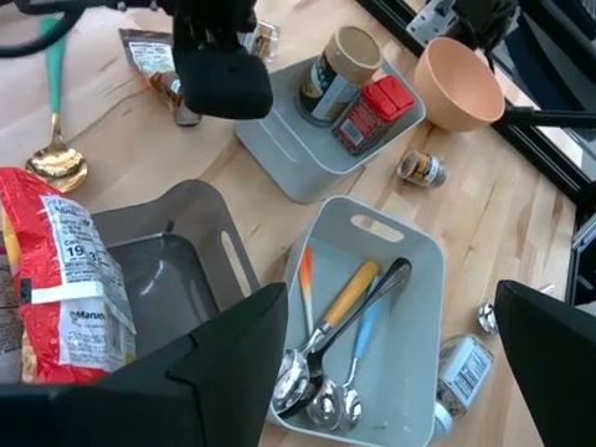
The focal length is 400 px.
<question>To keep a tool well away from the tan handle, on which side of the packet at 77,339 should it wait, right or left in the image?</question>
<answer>Left</answer>
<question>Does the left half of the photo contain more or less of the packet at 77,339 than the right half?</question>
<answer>More</answer>
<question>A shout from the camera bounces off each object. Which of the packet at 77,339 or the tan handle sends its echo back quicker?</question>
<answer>The packet</answer>
